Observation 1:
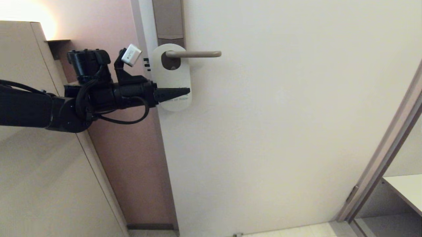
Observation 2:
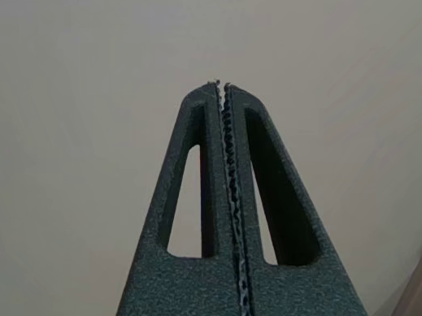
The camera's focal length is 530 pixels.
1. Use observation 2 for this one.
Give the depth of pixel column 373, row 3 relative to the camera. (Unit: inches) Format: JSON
{"answer_in": 20.7}
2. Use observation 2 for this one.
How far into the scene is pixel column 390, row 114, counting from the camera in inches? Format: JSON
{"answer_in": 24.4}
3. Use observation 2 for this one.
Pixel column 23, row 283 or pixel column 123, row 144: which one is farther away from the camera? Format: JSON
{"answer": "pixel column 23, row 283"}
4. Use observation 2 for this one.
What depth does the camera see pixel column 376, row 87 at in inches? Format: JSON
{"answer_in": 23.3}
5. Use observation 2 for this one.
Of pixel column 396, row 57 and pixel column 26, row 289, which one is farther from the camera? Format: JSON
{"answer": "pixel column 26, row 289"}
